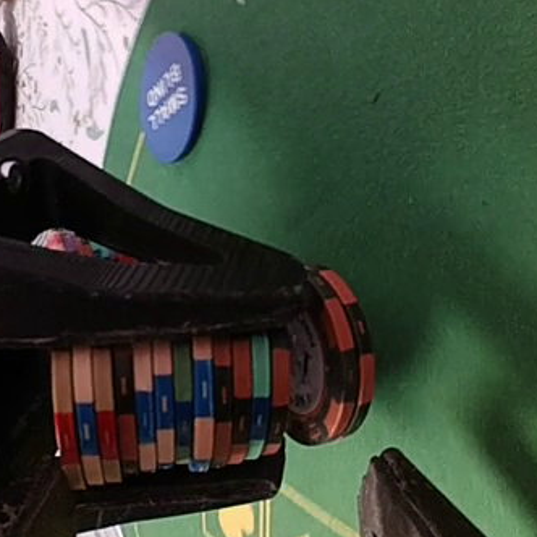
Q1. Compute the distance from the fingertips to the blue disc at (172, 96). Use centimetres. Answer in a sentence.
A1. From the fingertips, the distance to the blue disc at (172, 96) comes to 13.6 centimetres.

